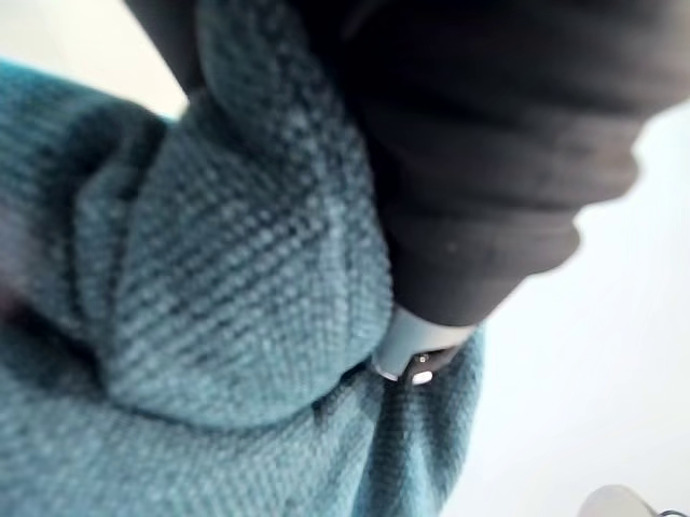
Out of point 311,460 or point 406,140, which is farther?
point 311,460

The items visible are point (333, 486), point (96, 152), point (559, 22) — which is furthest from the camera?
point (333, 486)

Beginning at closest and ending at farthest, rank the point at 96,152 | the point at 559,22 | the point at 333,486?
1. the point at 559,22
2. the point at 96,152
3. the point at 333,486

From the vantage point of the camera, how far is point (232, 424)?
70mm

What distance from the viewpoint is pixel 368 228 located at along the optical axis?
63 millimetres

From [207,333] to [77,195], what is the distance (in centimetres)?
3.4

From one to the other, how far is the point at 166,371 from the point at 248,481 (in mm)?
33

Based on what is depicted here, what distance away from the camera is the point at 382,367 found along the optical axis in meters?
0.092

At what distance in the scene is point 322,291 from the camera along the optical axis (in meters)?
0.063

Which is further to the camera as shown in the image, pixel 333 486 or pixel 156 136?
pixel 333 486

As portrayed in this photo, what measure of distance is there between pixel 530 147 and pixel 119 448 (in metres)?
0.087

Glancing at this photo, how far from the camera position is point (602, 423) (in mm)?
628

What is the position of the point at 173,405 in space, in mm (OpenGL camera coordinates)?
(-35, -27, -64)

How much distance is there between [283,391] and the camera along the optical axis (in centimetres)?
7.0

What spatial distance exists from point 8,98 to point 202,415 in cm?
6.7

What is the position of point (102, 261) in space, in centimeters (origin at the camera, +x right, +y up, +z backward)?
(-4.5, 0.1, -5.8)

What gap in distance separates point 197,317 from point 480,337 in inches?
2.98

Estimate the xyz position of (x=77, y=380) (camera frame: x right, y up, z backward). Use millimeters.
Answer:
(-51, -21, -60)

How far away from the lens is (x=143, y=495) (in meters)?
0.063

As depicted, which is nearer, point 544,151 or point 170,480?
point 544,151

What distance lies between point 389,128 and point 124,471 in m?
0.078

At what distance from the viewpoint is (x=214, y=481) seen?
70 mm

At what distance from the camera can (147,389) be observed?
61 mm
